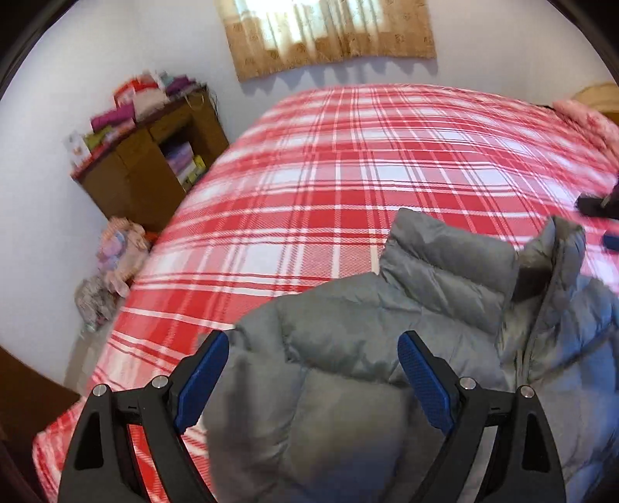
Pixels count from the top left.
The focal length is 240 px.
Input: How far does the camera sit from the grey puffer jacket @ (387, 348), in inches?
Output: 5.6 inches
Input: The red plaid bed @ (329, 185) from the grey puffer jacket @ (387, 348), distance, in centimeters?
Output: 23.6 centimeters
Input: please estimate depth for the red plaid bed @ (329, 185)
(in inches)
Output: 12.3 inches
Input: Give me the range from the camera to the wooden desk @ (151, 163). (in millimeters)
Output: 1055 millimeters
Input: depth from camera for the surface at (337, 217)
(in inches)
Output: 10.5 inches
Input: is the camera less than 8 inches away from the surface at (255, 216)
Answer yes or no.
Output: No
